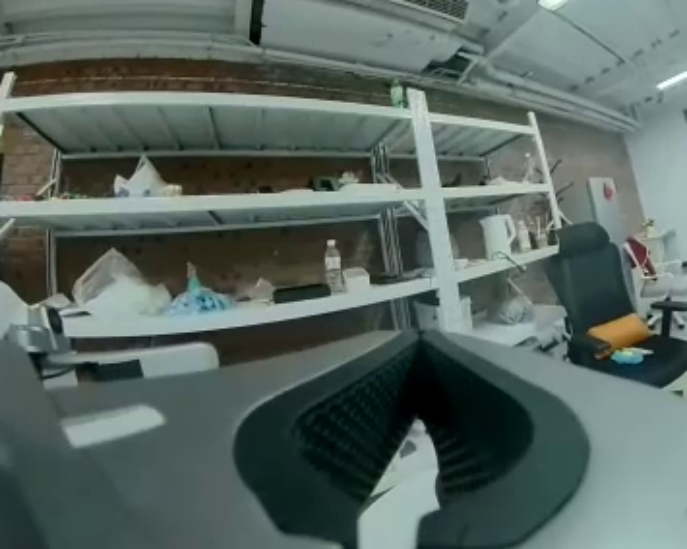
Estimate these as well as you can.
<question>What is the depth value of the office chair @ (591, 269)? Give it in feet.</question>
<answer>4.1ft</answer>
<question>What is the true 3D distance from point (157, 178) to the office chair @ (591, 269)? Give it in feet.</question>
<answer>7.3ft</answer>
<question>I'm trying to tell which is farther from the camera, point (157, 178) or point (389, 261).</question>
<answer>Point (389, 261)</answer>
<question>How much distance separates the camera from point (221, 95)? Give it in feet.</question>
<answer>3.4ft</answer>
<question>Is point (562, 78) more than 5ft from where the picture was taken?</question>
<answer>Yes</answer>
<question>Out of point (624, 358) and point (420, 66), which one is the farther away?</question>
<answer>Point (420, 66)</answer>
